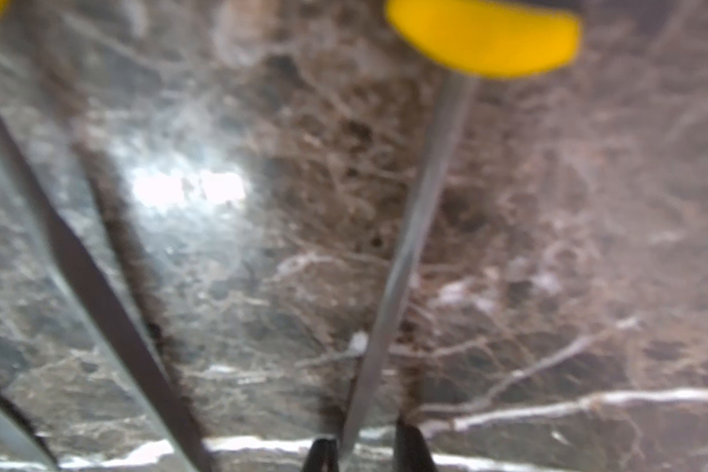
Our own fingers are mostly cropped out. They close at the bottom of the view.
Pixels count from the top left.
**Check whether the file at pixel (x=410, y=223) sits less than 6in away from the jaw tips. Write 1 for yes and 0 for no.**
1

